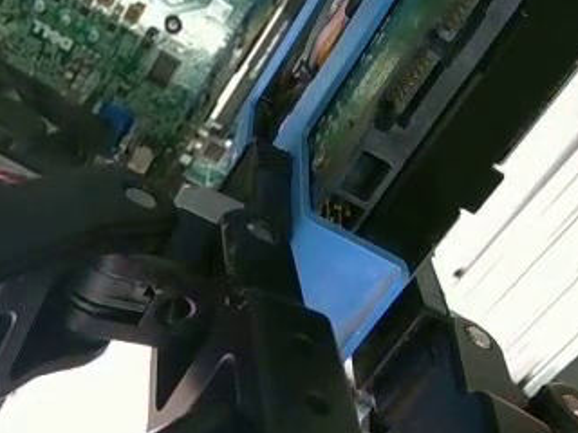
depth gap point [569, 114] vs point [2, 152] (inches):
5.8
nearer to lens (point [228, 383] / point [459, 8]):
point [228, 383]
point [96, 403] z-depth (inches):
24.7
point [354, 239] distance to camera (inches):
5.1
